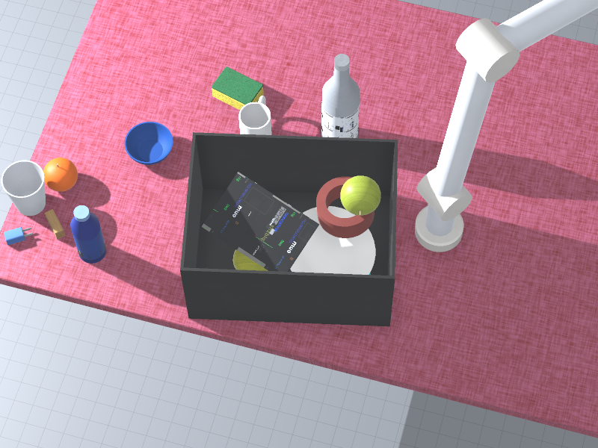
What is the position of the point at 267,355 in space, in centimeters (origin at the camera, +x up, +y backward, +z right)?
(-32.6, -382.9, -7.9)

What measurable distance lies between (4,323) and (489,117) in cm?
137.7

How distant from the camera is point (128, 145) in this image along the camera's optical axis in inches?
127.07

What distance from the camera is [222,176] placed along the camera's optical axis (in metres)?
3.15

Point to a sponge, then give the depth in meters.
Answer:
[236,89], 3.269 meters

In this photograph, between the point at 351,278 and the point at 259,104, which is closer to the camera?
the point at 351,278

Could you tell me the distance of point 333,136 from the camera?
10.420 ft

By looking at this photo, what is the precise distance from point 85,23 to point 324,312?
1614 millimetres

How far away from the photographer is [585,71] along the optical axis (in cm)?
332.9

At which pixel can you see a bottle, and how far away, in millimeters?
[87, 235], 3021 millimeters

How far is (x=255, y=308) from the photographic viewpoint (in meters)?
3.01

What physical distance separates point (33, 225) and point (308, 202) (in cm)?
56.7

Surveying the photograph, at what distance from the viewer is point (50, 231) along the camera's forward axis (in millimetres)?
3161

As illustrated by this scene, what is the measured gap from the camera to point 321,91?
3312 mm

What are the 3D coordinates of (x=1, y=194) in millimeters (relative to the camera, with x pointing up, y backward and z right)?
(77, -4047, -782)

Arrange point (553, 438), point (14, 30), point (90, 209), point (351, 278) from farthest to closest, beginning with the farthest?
point (14, 30), point (553, 438), point (90, 209), point (351, 278)

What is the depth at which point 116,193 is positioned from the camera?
320.1 cm

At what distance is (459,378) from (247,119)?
2.331ft
